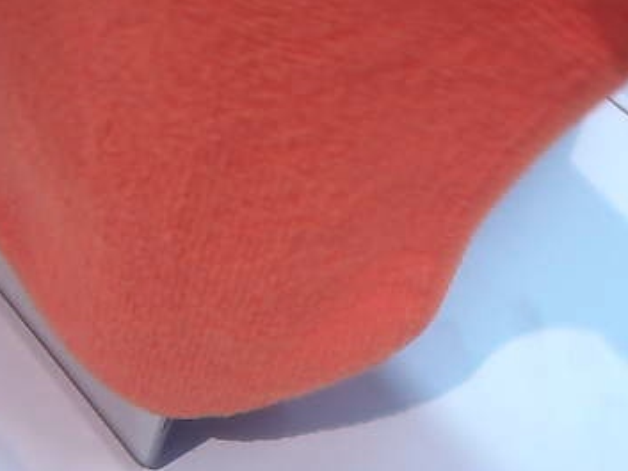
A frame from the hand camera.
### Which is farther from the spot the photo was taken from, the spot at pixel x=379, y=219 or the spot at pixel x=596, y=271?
the spot at pixel x=596, y=271

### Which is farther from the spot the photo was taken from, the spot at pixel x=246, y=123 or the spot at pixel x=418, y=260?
the spot at pixel x=418, y=260

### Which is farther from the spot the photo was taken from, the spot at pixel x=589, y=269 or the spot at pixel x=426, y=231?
the spot at pixel x=589, y=269

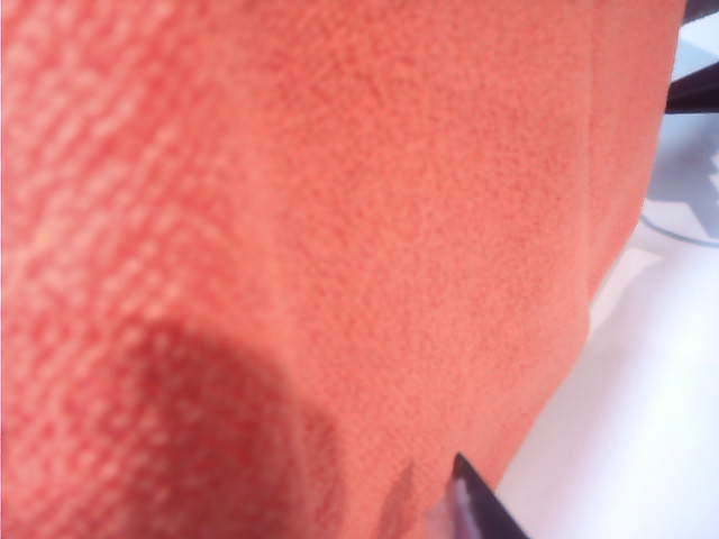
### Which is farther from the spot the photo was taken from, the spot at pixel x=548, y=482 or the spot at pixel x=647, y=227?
the spot at pixel x=647, y=227

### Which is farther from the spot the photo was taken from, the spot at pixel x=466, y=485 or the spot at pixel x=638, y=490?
the spot at pixel x=638, y=490

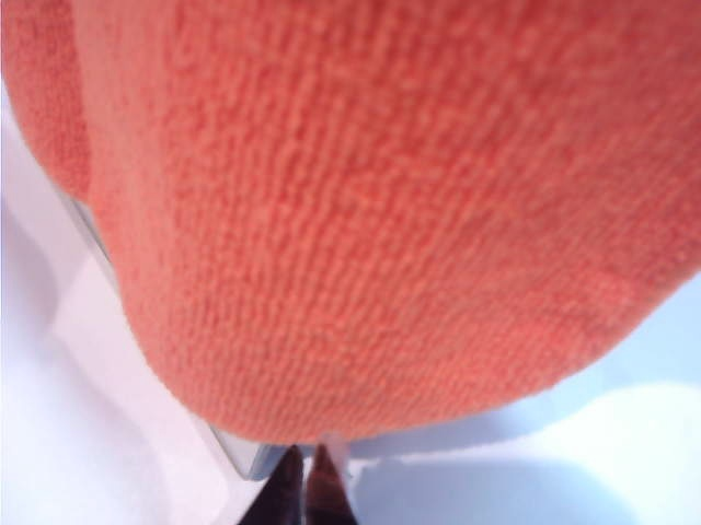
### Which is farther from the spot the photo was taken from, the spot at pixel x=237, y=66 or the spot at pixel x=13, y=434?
the spot at pixel x=13, y=434

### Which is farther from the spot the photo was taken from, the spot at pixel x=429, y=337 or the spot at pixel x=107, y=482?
the spot at pixel x=107, y=482

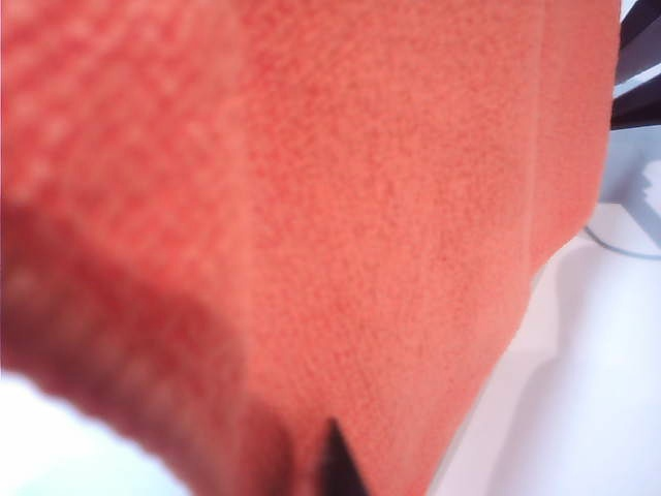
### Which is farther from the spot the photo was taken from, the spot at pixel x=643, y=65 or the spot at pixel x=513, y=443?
the spot at pixel x=643, y=65

